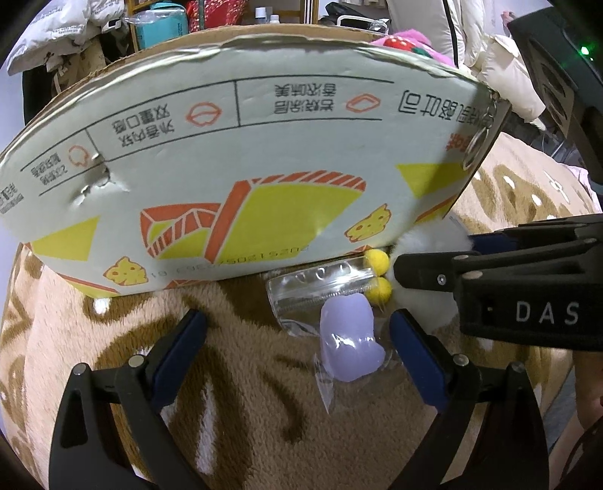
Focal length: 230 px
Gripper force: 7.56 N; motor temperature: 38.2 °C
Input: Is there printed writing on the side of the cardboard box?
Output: Yes, there is.
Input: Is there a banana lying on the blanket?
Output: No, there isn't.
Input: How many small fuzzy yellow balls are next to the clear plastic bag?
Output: There are two small fuzzy yellow balls.
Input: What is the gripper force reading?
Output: 7.56 N
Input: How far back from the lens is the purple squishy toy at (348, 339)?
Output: 3.8 inches.
